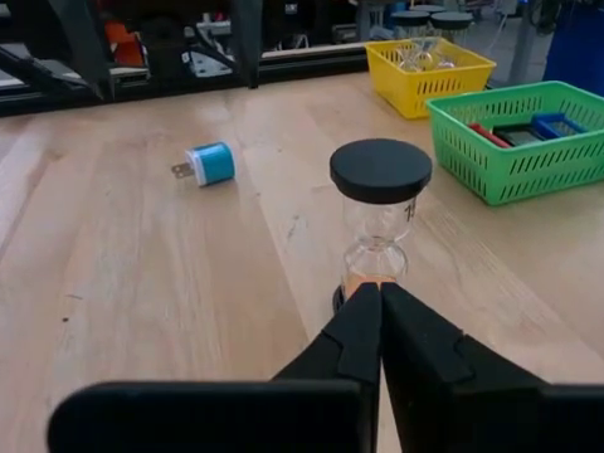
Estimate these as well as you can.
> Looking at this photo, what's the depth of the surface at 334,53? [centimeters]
about 65.3 centimeters
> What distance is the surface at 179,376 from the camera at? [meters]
about 0.215 meters
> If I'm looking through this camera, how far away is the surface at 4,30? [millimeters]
about 219 millimeters
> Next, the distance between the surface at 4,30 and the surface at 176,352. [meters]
about 0.186 meters
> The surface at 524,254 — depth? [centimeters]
about 26.7 centimeters
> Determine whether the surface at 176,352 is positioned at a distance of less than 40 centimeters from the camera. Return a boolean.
true
